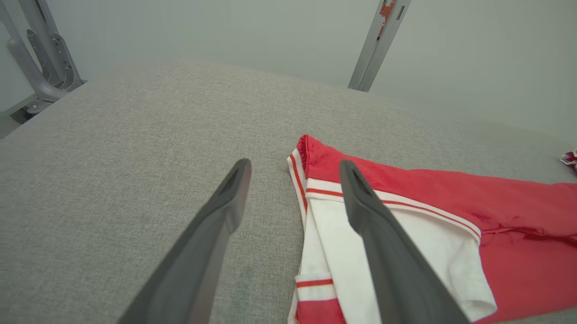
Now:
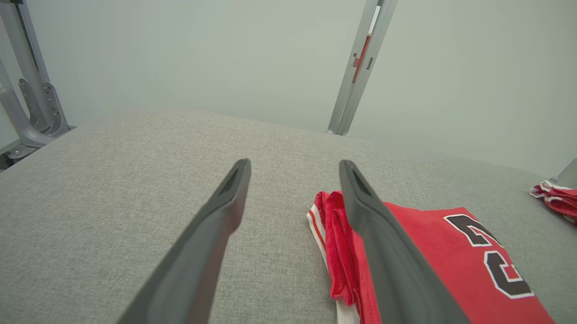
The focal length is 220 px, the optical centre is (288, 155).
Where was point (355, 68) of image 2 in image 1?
[383, 18]
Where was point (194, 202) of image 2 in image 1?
[226, 153]
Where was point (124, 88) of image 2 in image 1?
[135, 39]
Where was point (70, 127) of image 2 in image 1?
[83, 81]
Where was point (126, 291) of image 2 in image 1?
[170, 235]
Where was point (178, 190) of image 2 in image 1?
[209, 141]
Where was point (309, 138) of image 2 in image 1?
[336, 93]
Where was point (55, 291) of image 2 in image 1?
[100, 234]
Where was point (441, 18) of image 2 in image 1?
out of view
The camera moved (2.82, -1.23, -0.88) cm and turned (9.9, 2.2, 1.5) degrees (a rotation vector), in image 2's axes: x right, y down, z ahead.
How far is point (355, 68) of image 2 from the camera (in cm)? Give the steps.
Same point in image 1: (383, 18)
Lens distortion: small
Without the rotation = (383, 18) rotated by (-9.9, -2.2, -1.5) degrees = (363, 66)
Disparity in x = 363 - 355 = 8 px, too small to triangulate
Estimated depth: about 67.2 cm
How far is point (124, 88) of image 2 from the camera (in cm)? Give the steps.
Same point in image 1: (135, 39)
Lens distortion: small
Without the rotation = (135, 39) rotated by (-9.9, -2.2, -1.5) degrees = (131, 85)
Disparity in x = 131 - 124 = 7 px, too small to triangulate
Estimated depth: about 72.2 cm
